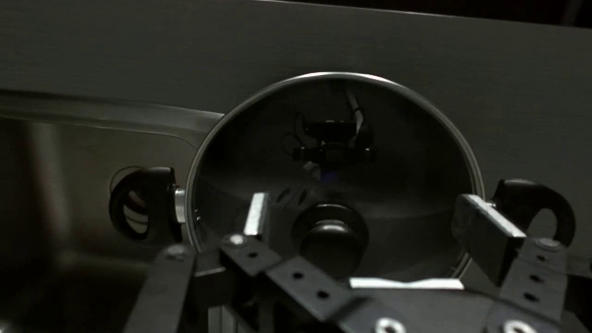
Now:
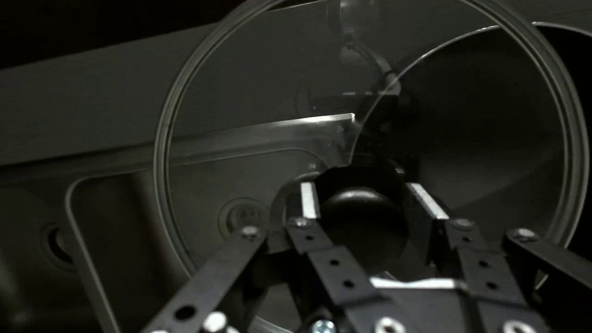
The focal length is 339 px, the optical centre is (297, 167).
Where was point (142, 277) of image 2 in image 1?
[9, 224]
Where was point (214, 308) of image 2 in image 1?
on the gripper
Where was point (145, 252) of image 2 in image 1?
[19, 199]
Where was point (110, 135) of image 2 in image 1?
out of view
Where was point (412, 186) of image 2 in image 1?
moved
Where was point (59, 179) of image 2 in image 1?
out of view
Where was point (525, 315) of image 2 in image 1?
on the gripper
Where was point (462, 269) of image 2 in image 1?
on the gripper
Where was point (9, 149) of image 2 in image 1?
out of view
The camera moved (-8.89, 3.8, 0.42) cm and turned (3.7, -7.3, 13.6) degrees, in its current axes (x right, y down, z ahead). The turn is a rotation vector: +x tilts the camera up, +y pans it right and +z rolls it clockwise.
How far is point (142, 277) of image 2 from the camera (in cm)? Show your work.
Match in image 1: (9, 224)
Lens distortion: small
Without the rotation = (9, 224) rotated by (-3.7, 7.3, -13.6) degrees = (93, 297)
Parallax in x = 93 − 142 = -49 px
Pixels from centre = 93 − 297 = -204 px
Depth = (focal length × move right − pixels from centre × move ahead) / parallax = (339 × (-8.89) − (-204) × 0.42) / (-49) = (-3013.71 − (-85.68)) / (-49) = -2928.03 / (-49) = 59.8 cm
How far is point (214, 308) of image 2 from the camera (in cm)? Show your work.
Match in image 1: it moves with the camera, so can't triangulate
Depth ≈ 8.5 cm
